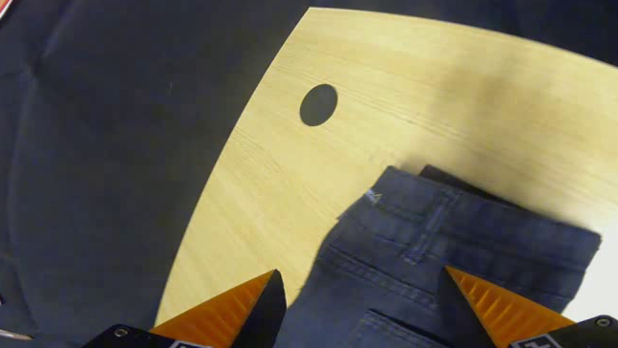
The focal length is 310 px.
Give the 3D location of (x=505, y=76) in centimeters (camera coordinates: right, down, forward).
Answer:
(16.0, -8.9, 20.2)

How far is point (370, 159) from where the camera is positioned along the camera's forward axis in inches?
10.50

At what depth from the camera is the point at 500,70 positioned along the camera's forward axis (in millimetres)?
206

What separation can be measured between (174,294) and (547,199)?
49.8cm

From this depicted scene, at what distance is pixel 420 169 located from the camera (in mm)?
234

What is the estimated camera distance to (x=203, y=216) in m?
0.402

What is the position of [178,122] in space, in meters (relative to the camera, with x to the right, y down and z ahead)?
(-0.159, -0.066, 0.339)

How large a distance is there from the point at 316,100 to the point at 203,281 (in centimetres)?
30.3

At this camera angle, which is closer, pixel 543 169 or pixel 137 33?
pixel 543 169

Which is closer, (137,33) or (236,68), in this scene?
(137,33)

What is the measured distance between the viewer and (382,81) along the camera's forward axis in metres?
0.281

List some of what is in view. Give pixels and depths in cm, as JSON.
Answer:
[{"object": "worktop", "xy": [501, 85], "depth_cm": 20.3}, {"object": "jeans", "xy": [406, 286], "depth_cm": 18.7}]

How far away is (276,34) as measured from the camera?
1.246 feet

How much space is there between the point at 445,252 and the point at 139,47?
1.135 ft

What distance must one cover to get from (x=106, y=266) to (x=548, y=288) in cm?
45.1

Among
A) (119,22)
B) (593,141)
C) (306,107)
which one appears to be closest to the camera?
(593,141)

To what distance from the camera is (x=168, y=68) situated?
0.974 ft

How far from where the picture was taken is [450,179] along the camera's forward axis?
21.5 centimetres
